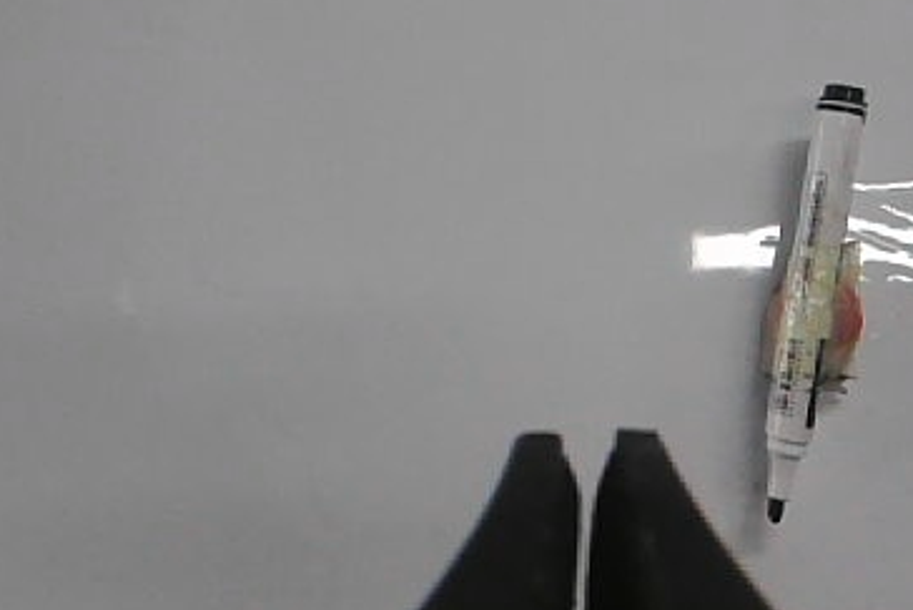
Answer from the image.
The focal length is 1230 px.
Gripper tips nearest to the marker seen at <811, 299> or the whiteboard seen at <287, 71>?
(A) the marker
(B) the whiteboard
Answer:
(A)
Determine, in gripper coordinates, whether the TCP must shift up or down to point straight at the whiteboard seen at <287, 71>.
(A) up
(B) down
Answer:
(B)
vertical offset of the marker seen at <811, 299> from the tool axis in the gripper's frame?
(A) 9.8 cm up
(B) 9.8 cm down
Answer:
(B)
